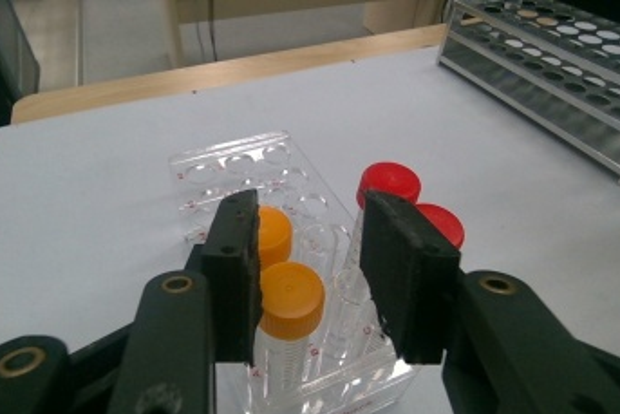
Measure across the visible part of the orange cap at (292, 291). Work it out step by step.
Real span ≈ 2.2 cm
Edge pixels: (292, 263), (292, 338)
Apparent span = 338 − 263 = 75 px
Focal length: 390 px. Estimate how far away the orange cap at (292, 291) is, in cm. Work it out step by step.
Distance from the camera = focal length × real span ÷ apparent span = 390 × 2.2 ÷ 75 = 11.4 cm
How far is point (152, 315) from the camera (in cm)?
6.5
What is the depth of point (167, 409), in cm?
4.9
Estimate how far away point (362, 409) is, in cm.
19.6
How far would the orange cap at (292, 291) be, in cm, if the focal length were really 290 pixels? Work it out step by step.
Distance from the camera = focal length × real span ÷ apparent span = 290 × 2.2 ÷ 75 = 8.5 cm
